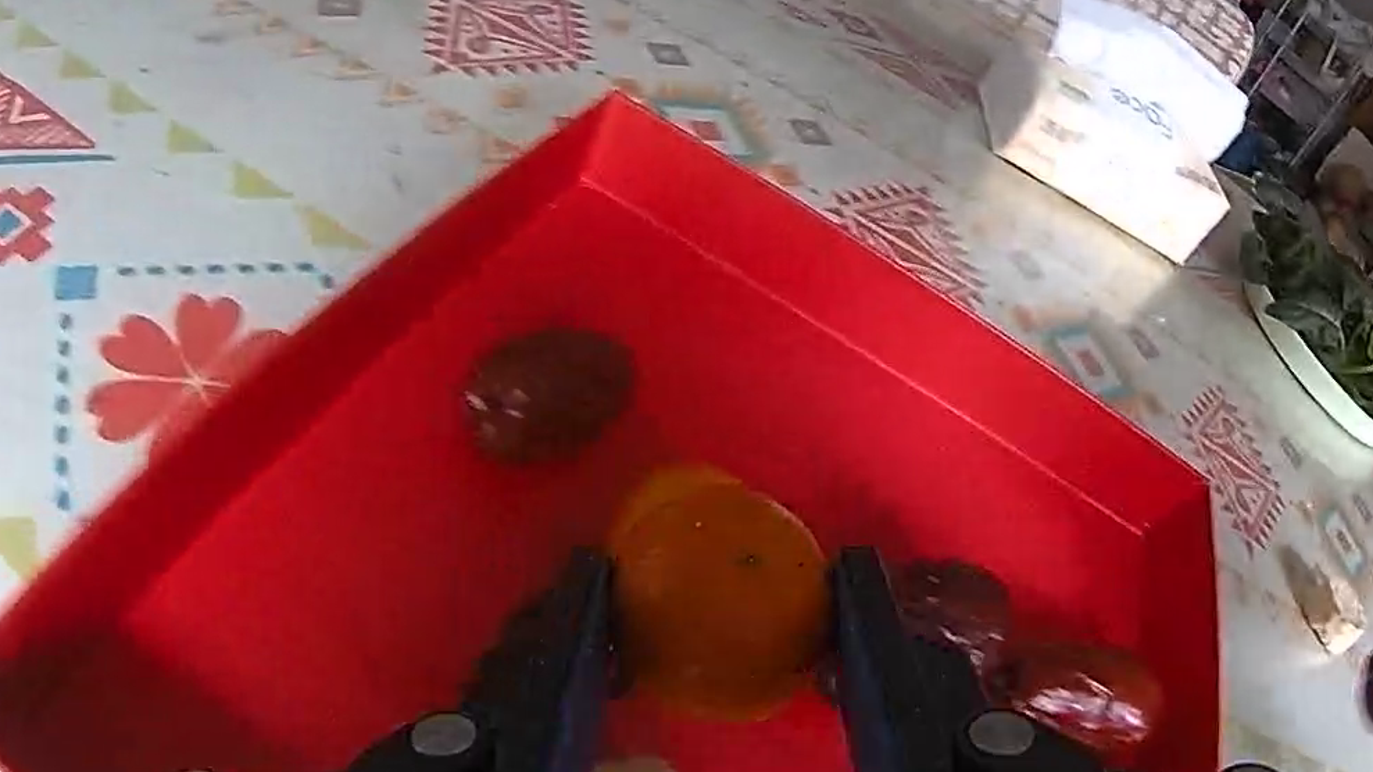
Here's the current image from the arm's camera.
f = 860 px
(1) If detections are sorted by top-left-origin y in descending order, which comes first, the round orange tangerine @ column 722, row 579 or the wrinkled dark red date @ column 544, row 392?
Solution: the round orange tangerine
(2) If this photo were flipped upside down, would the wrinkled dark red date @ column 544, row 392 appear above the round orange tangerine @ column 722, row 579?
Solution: no
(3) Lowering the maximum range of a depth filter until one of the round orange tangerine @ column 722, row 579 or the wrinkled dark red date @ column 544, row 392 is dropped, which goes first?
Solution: the wrinkled dark red date
